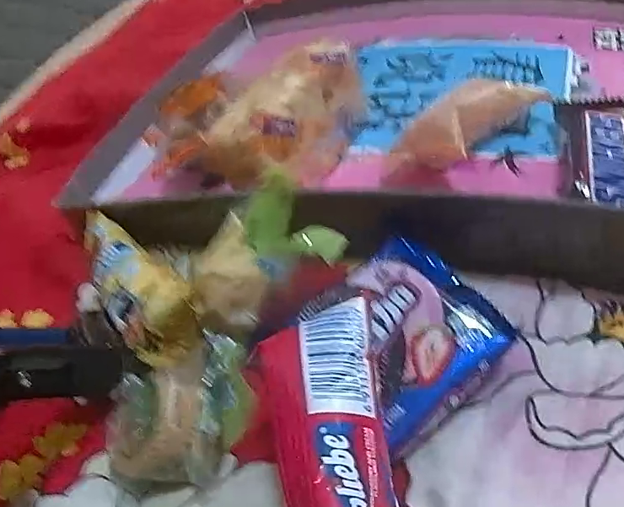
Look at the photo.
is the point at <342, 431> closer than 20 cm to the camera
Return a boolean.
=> True
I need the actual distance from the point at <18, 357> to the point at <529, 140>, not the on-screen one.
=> Approx. 20.9 cm
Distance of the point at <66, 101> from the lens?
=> Approx. 41.5 cm
